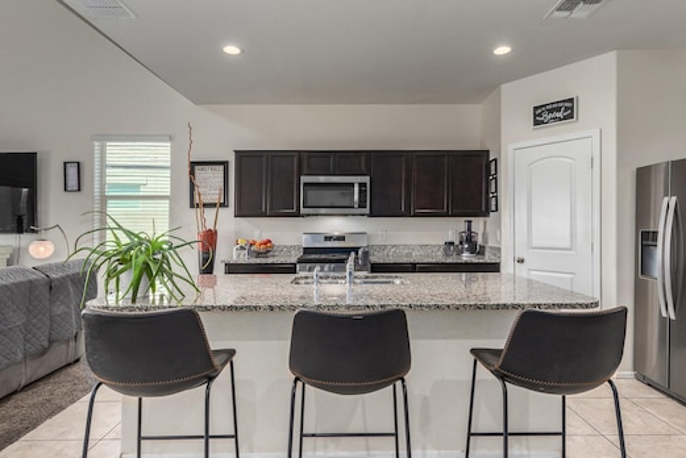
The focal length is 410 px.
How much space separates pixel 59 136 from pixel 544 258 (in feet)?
18.2

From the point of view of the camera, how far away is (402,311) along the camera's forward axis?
1581 millimetres

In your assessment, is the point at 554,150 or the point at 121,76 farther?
the point at 121,76

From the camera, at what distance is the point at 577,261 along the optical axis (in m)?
3.49

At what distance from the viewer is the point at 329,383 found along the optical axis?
1582 mm

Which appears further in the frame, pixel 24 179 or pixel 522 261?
pixel 24 179

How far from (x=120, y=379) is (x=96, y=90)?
181 inches

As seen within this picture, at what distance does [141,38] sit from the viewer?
10.1 ft

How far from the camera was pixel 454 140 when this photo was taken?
4.81 meters

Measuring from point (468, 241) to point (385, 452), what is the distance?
2.83 m

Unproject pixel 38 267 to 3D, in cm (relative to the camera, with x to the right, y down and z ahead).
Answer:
(-239, 30, 335)

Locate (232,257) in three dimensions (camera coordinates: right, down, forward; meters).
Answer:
(-1.27, 0.32, 4.84)

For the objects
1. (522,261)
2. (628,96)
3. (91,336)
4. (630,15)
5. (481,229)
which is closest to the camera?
(91,336)

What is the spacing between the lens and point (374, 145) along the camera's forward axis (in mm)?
4833

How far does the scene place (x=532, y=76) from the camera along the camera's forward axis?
3745mm

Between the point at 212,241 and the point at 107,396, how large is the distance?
1851mm

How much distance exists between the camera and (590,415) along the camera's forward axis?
2.65 m

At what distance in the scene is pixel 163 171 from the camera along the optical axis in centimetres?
498

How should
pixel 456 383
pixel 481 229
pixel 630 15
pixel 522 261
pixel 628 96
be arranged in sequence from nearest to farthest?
pixel 456 383 → pixel 630 15 → pixel 628 96 → pixel 522 261 → pixel 481 229

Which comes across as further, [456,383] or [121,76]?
[121,76]

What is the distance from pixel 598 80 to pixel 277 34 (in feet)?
8.53

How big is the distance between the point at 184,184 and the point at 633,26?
4536 mm

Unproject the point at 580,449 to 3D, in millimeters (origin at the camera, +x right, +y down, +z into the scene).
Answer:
(1298, 1205, 2249)
